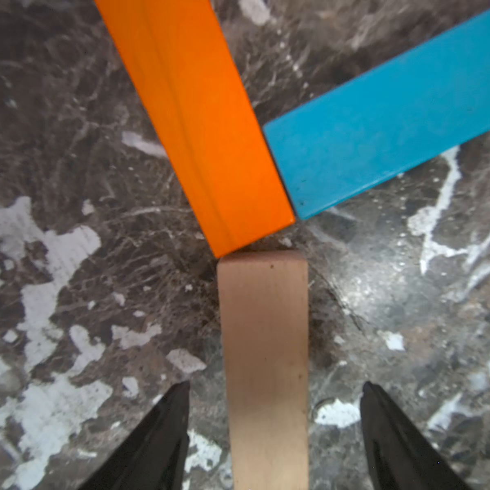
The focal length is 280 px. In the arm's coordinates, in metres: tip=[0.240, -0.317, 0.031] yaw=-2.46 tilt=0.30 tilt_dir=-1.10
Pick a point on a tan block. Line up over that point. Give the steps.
Tan block: pixel (266, 339)
Spot straight below the gripper: (274, 395)
Error right in the picture ≈ -0.002 m
Error up in the picture ≈ 0.021 m
Picture right, in the arm's axes = (cos(yaw), sin(yaw)) = (cos(-2.46), sin(-2.46)) = (-0.777, -0.630)
Picture up, in the arm's axes = (-sin(yaw), cos(yaw)) = (0.630, -0.777)
Move = error right × picture right + error up × picture up = -0.002 × (-0.777, -0.630) + 0.021 × (0.630, -0.777) = (0.015, -0.015) m
Target = tip + move = (0.240, -0.317) + (0.015, -0.015) = (0.255, -0.332) m
Distance to move = √(0.015² + (-0.015)²) = 0.021 m
Lined up before the move (within 0.02 m)? 0.021 ≥ 0.02, so no
